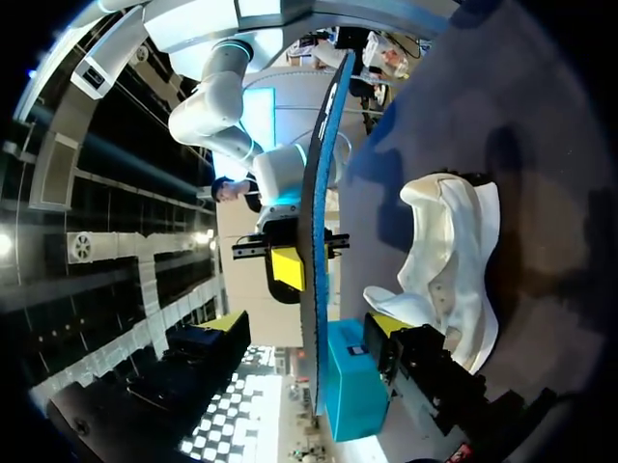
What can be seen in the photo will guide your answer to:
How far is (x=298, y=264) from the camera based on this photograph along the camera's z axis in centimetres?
13.8

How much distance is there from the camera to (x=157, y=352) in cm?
357.1

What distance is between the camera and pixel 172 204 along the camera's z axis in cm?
489.3

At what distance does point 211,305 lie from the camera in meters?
6.615

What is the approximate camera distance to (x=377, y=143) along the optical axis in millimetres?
523

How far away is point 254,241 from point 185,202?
6.560m

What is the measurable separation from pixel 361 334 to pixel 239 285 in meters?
2.029

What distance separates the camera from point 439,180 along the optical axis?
17.6cm

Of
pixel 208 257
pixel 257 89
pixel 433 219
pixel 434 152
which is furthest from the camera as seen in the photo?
pixel 208 257

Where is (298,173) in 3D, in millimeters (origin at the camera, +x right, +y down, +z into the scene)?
(-16, -117, 365)

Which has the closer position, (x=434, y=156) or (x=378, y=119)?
(x=434, y=156)

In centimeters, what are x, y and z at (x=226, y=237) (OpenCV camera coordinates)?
(-93.6, 1.7, 223.6)

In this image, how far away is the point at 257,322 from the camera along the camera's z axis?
242.5cm

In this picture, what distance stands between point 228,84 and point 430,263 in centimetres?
51.9

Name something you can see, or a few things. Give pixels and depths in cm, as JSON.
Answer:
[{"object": "insole", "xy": [311, 242], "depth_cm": 10.1}, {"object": "white shoe", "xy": [449, 261], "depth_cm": 15.3}]

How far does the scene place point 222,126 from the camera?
0.385 m

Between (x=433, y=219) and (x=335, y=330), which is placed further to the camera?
(x=335, y=330)

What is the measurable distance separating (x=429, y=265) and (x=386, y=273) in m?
0.279
